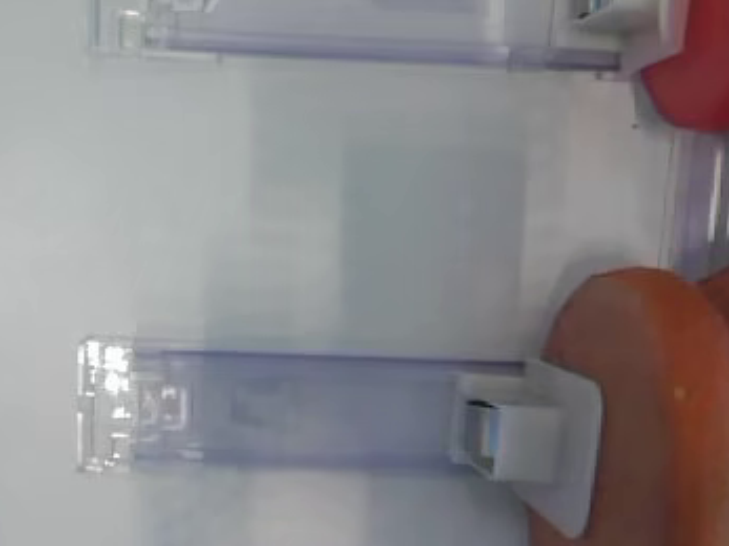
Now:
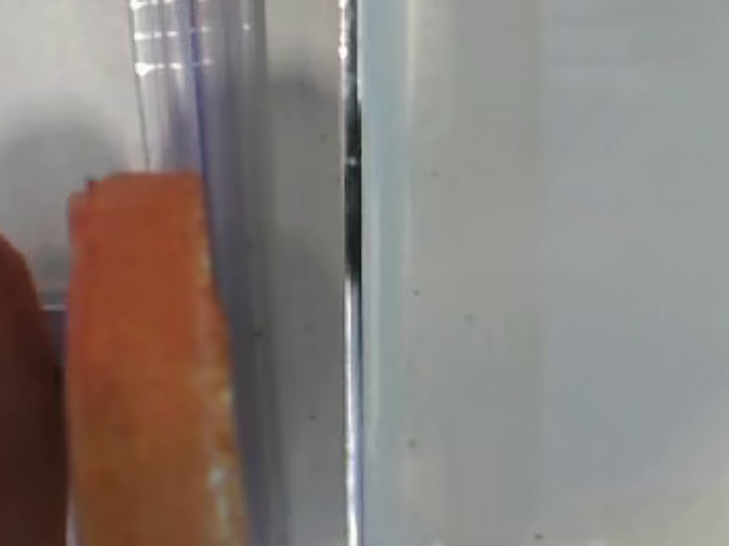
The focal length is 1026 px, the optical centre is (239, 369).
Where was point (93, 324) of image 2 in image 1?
out of view
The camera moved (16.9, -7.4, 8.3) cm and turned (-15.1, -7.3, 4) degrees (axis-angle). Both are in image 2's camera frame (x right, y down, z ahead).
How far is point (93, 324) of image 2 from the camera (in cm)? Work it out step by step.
Same point in image 1: out of view, so can't triangulate
Depth by eye ≈ 10.5 cm
